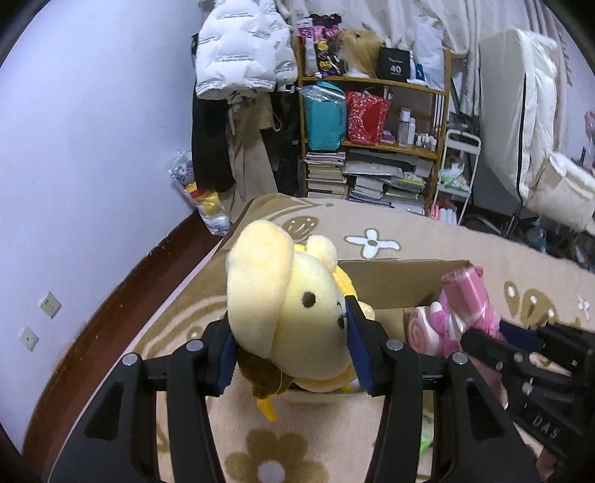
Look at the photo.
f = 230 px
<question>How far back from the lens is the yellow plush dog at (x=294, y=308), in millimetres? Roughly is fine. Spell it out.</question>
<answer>eighty-eight millimetres</answer>
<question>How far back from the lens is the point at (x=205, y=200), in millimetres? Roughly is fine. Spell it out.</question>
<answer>one thousand eighty-one millimetres</answer>
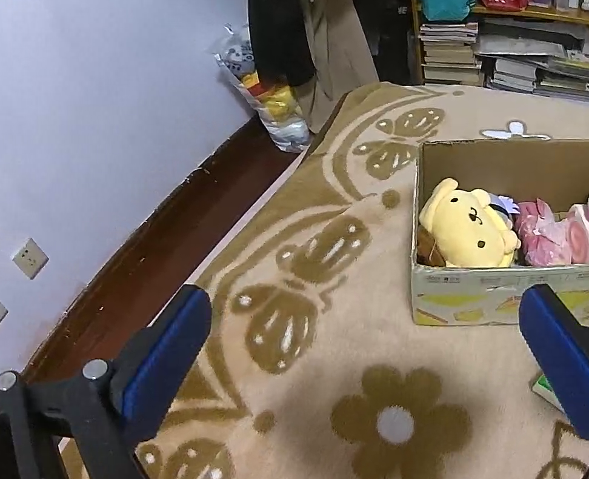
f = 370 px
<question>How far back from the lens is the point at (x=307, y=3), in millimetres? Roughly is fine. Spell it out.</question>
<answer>nine hundred sixty-six millimetres</answer>
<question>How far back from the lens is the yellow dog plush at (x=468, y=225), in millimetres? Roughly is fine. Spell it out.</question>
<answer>two hundred seventy-nine millimetres</answer>
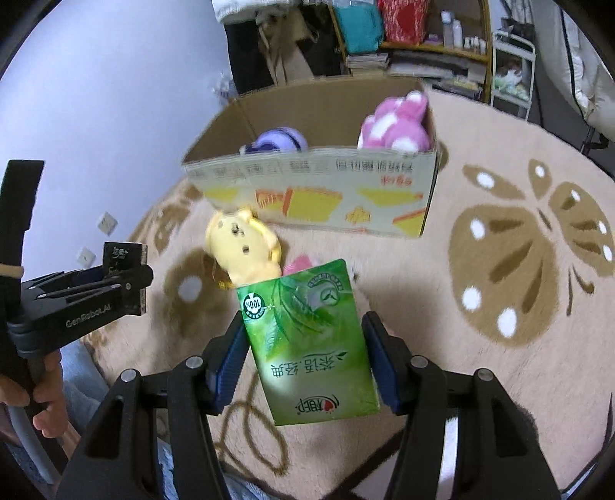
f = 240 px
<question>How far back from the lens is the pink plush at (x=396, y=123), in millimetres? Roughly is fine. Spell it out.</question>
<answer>one hundred sixty-four millimetres</answer>
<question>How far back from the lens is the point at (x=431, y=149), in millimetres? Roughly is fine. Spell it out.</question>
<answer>one hundred forty-four millimetres</answer>
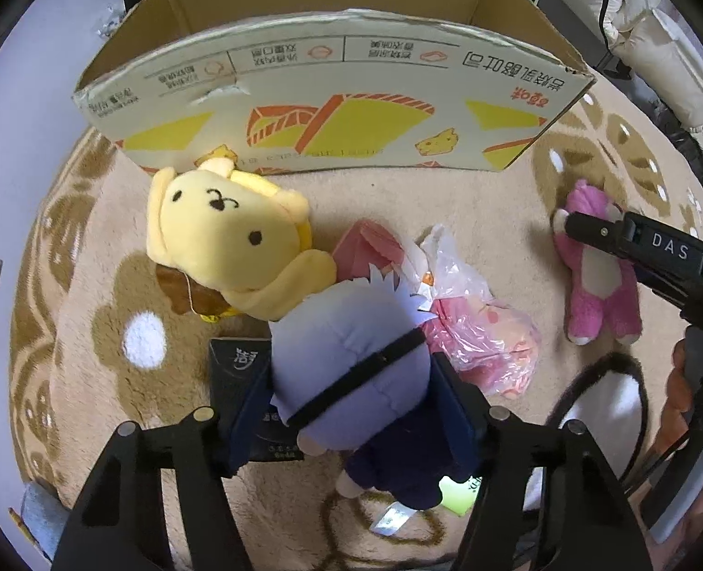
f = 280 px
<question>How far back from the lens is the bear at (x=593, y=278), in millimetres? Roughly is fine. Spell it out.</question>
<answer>one hundred thirty-eight millimetres</answer>
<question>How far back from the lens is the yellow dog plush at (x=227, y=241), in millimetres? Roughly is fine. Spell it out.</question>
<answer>one hundred sixteen millimetres</answer>
